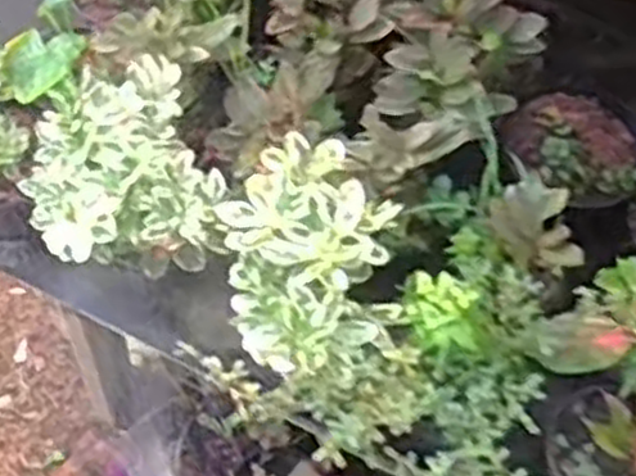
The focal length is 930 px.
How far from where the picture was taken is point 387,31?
1.138 metres

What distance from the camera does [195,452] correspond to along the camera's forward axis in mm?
1531

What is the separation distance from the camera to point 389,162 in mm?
1048

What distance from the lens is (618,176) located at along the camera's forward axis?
1.177 meters

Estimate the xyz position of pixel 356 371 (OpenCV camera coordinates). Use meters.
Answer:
(0.033, 0.127, 0.927)

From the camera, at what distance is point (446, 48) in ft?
3.630

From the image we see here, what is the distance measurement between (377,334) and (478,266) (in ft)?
0.520

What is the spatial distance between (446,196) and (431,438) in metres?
0.268

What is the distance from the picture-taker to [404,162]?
104.7 cm

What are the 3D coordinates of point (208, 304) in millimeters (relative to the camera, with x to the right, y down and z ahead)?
(-136, 81, 1145)

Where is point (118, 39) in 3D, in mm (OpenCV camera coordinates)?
(-237, -238, 1071)

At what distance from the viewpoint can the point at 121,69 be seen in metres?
1.049

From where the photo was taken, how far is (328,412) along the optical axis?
0.874m

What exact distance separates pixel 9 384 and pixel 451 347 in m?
0.965

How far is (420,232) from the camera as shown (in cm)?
110.9
